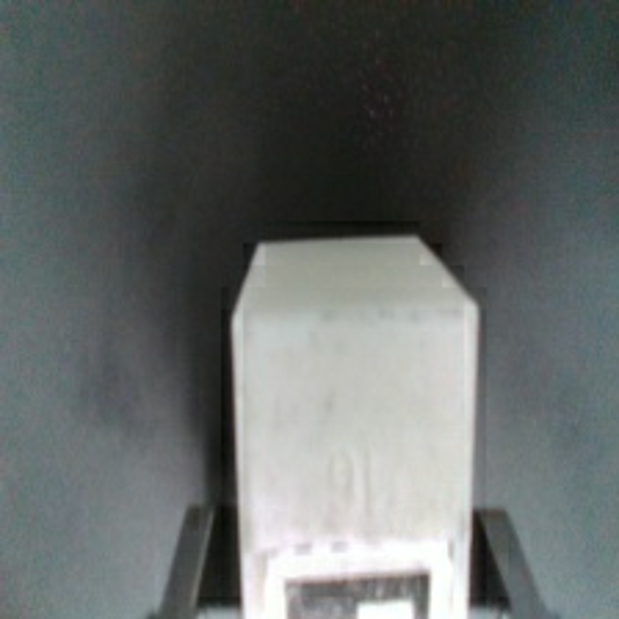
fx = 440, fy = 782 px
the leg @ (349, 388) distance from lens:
2.2 inches.
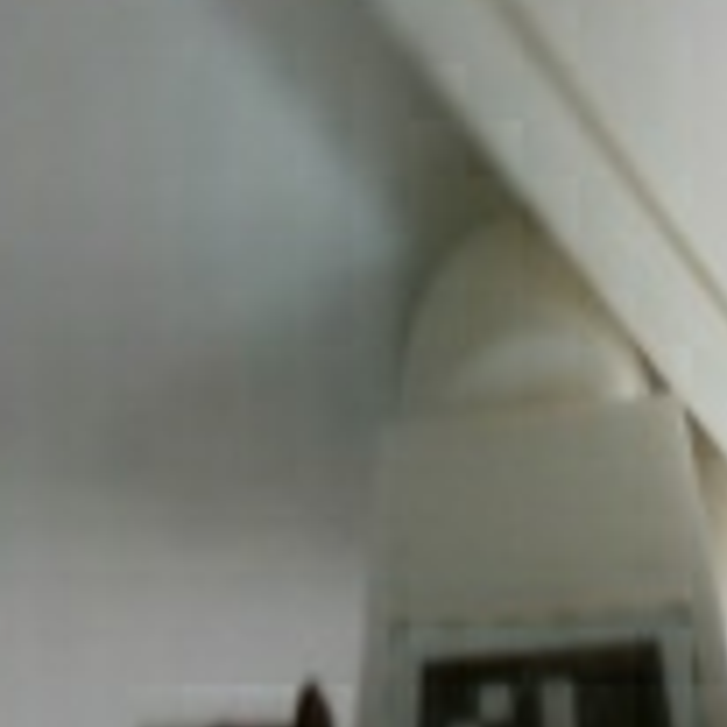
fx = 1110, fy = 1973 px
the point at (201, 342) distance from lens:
5.8 inches.
